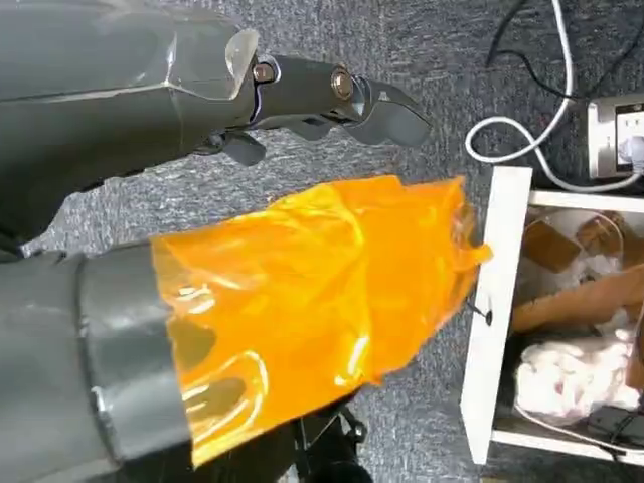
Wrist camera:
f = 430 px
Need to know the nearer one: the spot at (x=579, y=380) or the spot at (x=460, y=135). the spot at (x=579, y=380)
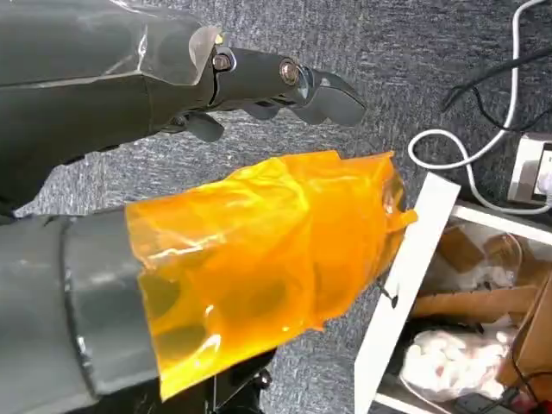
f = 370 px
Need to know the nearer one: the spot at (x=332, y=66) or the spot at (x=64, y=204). the spot at (x=332, y=66)
